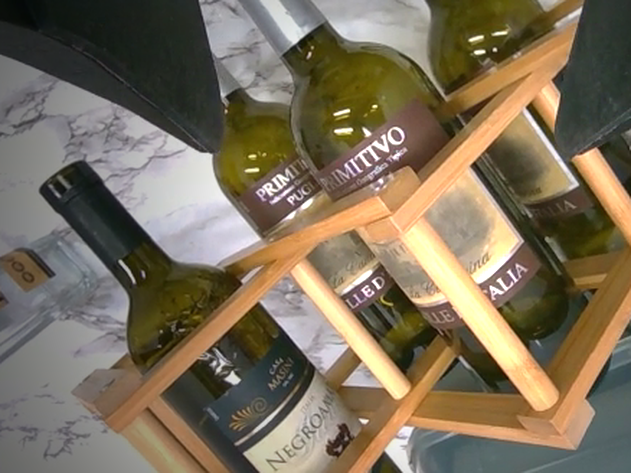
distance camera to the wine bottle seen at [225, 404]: 306 mm.
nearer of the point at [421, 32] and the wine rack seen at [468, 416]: The wine rack seen at [468, 416].
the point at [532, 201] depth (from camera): 325 mm.
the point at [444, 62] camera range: 309 mm.
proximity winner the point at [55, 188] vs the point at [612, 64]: The point at [612, 64].
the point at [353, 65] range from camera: 254 mm.
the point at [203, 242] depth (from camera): 485 mm.
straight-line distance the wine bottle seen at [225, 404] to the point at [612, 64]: 256 mm.
